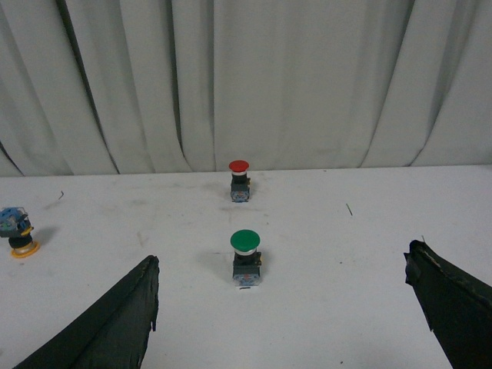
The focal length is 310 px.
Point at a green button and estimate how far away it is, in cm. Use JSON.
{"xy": [244, 240], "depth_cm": 38.4}
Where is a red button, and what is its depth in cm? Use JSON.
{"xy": [238, 165], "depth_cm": 57.3}
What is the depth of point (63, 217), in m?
0.575
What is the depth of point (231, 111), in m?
0.613
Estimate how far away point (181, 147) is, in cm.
67.3
